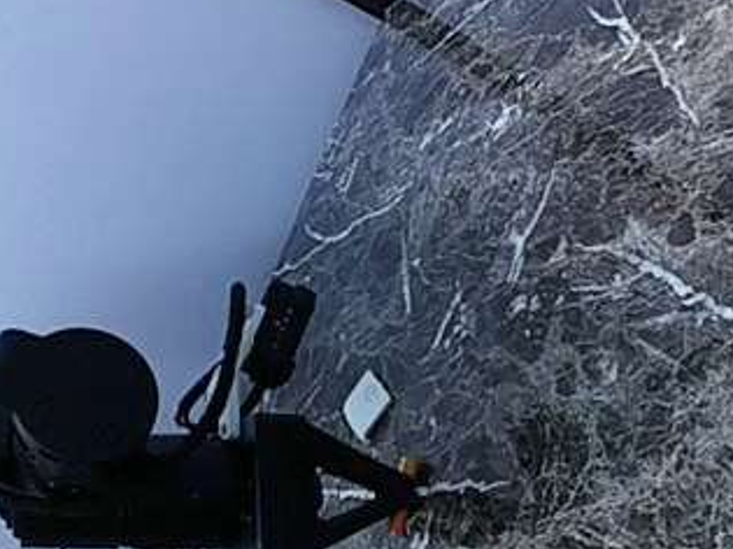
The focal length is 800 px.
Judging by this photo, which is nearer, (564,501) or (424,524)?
(564,501)

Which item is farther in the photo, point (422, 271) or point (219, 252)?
point (219, 252)

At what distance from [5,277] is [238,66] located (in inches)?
14.05

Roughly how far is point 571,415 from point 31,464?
0.740 ft

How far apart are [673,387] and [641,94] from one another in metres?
0.171

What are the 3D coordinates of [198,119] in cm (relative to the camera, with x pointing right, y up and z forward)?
(-19.1, 17.8, 88.9)

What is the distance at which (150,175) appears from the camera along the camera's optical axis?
0.864m

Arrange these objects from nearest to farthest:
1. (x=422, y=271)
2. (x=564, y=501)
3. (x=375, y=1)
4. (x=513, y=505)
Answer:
(x=564, y=501) → (x=513, y=505) → (x=422, y=271) → (x=375, y=1)

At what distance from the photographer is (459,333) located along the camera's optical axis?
1.486 feet

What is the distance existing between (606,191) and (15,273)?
652mm

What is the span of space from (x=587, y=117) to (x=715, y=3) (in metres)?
0.098

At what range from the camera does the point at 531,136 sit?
0.476 m

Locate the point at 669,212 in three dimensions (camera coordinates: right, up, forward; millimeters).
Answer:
(132, 29, 333)

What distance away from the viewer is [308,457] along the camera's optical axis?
37.4 centimetres

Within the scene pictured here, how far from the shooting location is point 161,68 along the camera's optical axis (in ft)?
2.875

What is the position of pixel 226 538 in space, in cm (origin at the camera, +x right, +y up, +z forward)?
(-6.6, -12.3, 35.6)

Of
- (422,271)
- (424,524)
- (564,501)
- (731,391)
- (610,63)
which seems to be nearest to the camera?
(731,391)

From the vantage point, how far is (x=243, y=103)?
2.983 ft

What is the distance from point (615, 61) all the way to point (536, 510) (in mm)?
251

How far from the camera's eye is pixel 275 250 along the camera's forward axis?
0.913 metres

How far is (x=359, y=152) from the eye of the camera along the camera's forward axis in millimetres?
772

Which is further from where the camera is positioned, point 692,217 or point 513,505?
point 513,505

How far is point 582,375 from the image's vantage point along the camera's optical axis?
0.340 m
